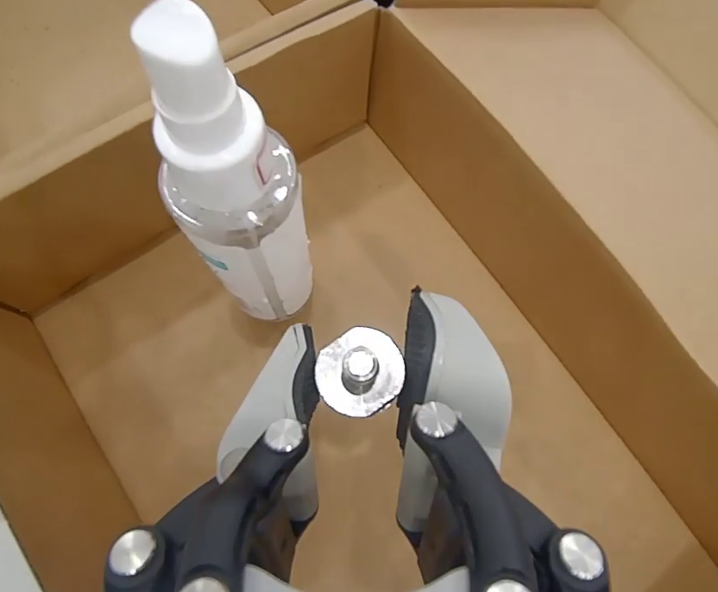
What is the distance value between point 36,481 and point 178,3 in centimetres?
15.1

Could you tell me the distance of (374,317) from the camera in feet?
0.675

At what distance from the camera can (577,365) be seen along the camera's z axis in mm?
192

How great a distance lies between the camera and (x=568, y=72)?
0.208m

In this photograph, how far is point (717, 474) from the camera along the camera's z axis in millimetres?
149

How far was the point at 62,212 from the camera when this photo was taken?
0.552ft

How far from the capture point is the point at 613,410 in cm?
18.5

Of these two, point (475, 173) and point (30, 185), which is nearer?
point (30, 185)

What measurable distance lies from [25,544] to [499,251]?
0.692 ft

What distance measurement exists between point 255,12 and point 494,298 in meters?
0.227

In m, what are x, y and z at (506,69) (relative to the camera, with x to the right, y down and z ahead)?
(0.065, -0.102, 0.185)

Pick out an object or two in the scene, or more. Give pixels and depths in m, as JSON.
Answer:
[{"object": "spray bottle", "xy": [233, 205], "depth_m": 0.112}]

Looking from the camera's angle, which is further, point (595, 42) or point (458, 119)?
point (595, 42)

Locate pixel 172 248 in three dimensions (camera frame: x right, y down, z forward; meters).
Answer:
(-0.095, -0.024, 0.213)

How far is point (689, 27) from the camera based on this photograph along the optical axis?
26.0cm

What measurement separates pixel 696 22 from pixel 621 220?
222 millimetres

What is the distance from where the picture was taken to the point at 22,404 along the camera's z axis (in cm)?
15.4

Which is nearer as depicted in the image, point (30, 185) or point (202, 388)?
point (30, 185)
